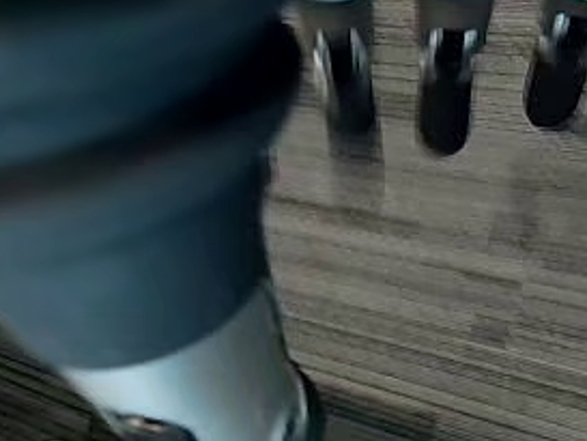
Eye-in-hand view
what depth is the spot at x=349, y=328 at About 61 centimetres.
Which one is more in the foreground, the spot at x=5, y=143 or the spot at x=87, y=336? The spot at x=5, y=143 is in front.
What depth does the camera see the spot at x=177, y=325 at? 10 centimetres.
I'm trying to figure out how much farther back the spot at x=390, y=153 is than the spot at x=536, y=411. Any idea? 11 centimetres behind.
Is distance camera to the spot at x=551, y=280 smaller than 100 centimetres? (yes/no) Yes
